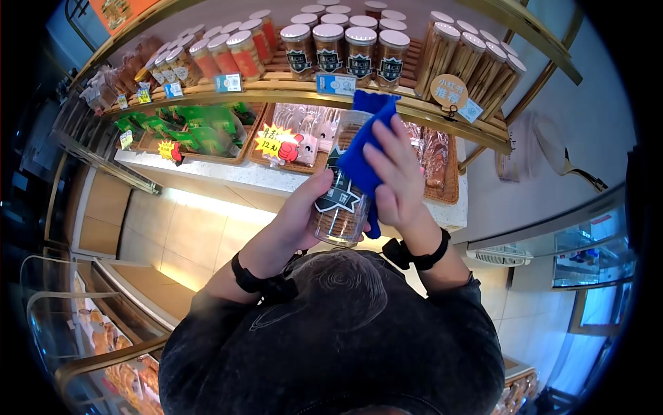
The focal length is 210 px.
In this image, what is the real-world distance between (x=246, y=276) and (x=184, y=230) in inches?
65.88

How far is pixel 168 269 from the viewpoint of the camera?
5.087 feet

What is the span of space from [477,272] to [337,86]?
1.326 m

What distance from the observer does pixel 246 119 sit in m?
0.854

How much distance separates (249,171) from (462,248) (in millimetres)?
1159

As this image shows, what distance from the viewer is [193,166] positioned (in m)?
0.880

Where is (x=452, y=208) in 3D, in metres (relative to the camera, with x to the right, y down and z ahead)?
(0.521, 0.019, 0.715)

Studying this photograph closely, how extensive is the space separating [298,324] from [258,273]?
0.095 m

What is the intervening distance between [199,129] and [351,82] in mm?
614

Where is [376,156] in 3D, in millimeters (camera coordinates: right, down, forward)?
(54, -45, 196)

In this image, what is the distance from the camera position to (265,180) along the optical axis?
83.6 cm

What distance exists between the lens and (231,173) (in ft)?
2.790

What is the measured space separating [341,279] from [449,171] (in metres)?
0.642

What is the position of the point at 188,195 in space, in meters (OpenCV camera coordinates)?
(-1.358, -0.083, 1.905)

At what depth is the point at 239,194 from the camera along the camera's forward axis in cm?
108.6

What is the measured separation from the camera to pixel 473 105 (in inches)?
13.67

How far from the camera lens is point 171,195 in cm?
176.2

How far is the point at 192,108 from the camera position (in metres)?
0.723
